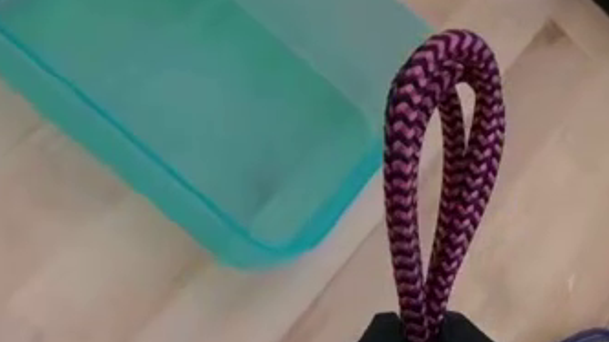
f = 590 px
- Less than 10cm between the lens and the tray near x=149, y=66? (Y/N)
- N
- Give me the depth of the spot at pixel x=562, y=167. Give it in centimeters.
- 33.8cm
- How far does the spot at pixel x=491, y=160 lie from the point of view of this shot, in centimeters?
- 9.4cm
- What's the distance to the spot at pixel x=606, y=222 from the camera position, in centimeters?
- 33.1cm
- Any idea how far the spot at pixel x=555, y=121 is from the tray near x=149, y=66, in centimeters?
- 23.2cm
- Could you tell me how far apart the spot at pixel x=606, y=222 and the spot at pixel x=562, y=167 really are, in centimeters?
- 4.2cm
